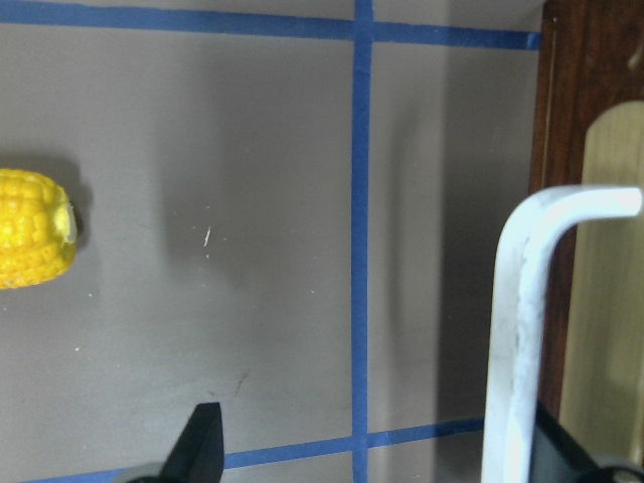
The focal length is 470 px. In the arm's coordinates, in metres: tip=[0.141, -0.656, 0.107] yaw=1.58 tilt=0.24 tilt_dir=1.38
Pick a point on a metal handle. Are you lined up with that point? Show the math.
Metal handle: at (523, 333)
Where the gripper would land: (302, 315)
Error right in the image: about 0.043 m
Error up in the image: about 0.032 m (measured parallel to the ground, though from here the point appears below the landing spot)
Image right, in the arm's axes = (cos(yaw), sin(yaw)) = (cos(1.58), sin(1.58)) = (-0.009, 1.000)
Image up, in the arm's axes = (-sin(yaw), cos(yaw)) = (-1.000, -0.009)
Move = error right * image right + error up * image up = 0.043 * (-0.009, 1.000) + 0.032 * (-1.000, -0.009) = (-0.032, 0.043) m
Goal = tip + move = (0.141, -0.656) + (-0.032, 0.043) = (0.109, -0.613) m
Distance to move = sqrt((-0.032)^2 + 0.043^2) = 0.054 m
Lined up (within 0.02 m)? 0.054 >= 0.02, so no
